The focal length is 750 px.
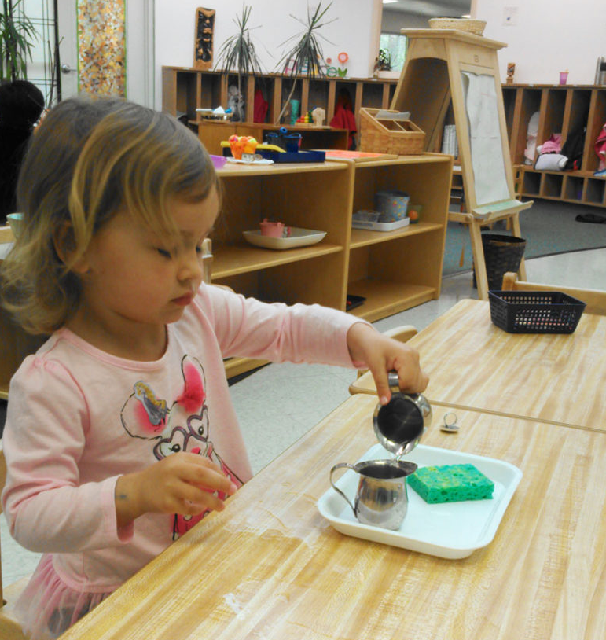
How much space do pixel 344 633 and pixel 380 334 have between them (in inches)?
19.9

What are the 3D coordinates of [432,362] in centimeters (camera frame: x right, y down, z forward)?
(26, 8, 148)

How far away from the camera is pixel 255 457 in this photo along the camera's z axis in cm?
233

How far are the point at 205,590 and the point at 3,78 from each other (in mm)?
6222

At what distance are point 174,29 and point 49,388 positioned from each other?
7.65 m

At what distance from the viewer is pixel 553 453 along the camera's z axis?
1.07 metres

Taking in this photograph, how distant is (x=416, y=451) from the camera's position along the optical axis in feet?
3.43

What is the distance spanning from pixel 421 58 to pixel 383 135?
60cm

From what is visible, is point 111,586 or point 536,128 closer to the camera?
point 111,586

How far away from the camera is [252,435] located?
250 cm

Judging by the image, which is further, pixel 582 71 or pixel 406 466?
pixel 582 71

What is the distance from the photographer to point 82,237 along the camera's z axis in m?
0.83

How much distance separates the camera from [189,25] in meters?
7.90

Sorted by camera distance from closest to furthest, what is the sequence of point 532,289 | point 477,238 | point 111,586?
point 111,586
point 532,289
point 477,238

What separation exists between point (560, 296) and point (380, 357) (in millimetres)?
907

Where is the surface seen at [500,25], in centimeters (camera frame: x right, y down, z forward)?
(242, -362, 922)

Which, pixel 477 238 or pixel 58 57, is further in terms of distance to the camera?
pixel 58 57

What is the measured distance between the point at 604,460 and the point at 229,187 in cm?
263

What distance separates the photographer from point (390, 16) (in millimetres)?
9920

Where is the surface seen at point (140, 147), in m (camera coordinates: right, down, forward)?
(-0.18, -0.19, 0.84)

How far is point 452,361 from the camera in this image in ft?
4.89

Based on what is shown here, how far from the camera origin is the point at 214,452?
3.56 ft

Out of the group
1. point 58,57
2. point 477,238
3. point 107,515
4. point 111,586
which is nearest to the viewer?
point 107,515
